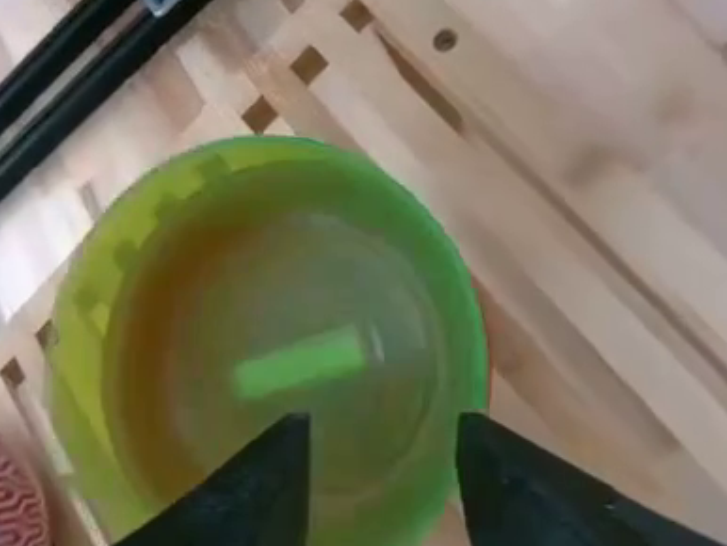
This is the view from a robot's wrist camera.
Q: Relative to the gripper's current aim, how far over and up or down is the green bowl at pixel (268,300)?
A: Left by 2.6 centimeters and up by 1.0 centimeters.
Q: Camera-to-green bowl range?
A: About 15.5 centimeters.
